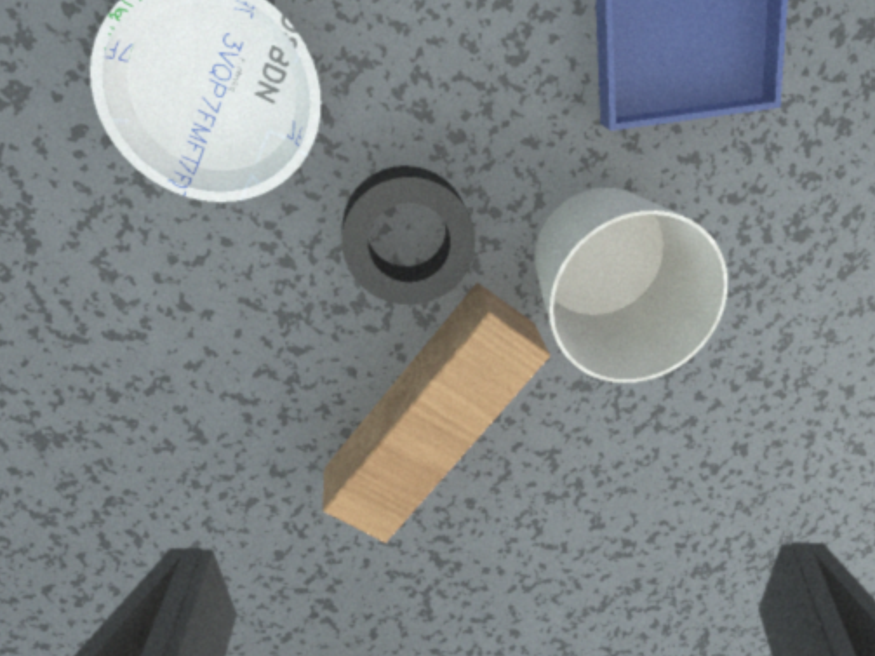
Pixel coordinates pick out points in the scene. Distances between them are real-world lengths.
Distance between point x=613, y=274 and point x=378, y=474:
133 mm
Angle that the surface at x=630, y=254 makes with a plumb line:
90 degrees
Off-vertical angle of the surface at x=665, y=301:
6 degrees
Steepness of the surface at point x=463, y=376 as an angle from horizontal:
0 degrees
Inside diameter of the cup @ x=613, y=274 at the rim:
66 mm
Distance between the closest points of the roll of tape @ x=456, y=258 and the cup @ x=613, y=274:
27 mm
